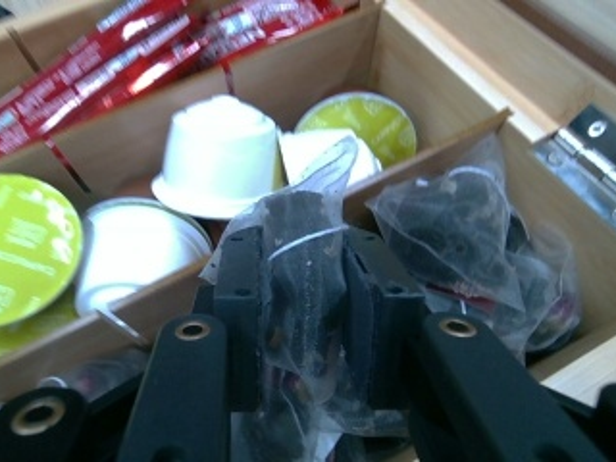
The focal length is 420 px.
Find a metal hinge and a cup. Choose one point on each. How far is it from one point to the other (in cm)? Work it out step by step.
Metal hinge: at (599, 158), depth ≈ 12.4 cm
Cup: at (220, 174), depth ≈ 14.1 cm
Difference in the image plane ≈ 11.5 cm
Depth difference = 14.1 - 12.4 = 1.7 cm
Straight-line distance = sqrt(difference in the image plane^2 + depth difference^2) = sqrt(11.5^2 + 1.7^2) = 11.6 cm
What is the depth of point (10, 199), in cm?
13.9
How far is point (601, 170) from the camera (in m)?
0.123
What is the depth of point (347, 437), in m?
0.097
